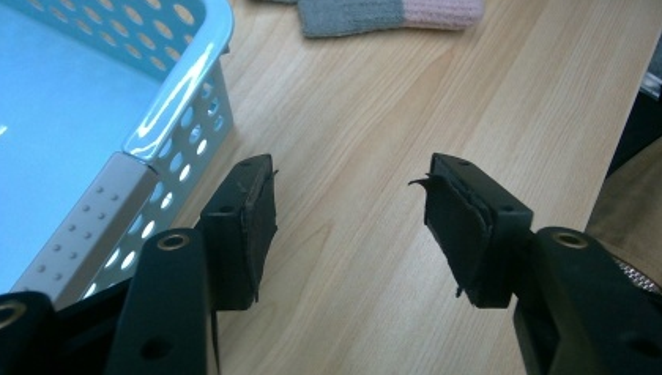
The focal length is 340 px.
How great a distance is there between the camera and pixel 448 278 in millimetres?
181

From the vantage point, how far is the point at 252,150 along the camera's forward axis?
0.190 m

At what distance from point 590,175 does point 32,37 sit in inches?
13.40

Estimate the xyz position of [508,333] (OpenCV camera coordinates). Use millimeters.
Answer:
(91, 75, 176)

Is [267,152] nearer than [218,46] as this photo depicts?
No

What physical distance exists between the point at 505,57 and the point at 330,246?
0.174 meters

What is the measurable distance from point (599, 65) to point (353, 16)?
6.81 inches

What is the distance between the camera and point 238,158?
0.617ft

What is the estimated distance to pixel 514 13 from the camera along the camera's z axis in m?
0.241

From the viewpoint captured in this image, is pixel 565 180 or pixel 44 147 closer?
pixel 44 147

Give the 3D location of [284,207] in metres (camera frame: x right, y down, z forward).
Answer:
(-0.025, 0.010, 0.183)

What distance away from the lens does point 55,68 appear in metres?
0.191

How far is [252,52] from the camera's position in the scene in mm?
209

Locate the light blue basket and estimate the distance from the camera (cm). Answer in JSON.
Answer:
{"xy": [153, 133], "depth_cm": 10.1}

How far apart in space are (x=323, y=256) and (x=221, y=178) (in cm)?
6.8

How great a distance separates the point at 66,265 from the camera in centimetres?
8.8

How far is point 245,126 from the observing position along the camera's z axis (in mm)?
194

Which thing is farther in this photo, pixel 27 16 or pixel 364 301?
pixel 27 16
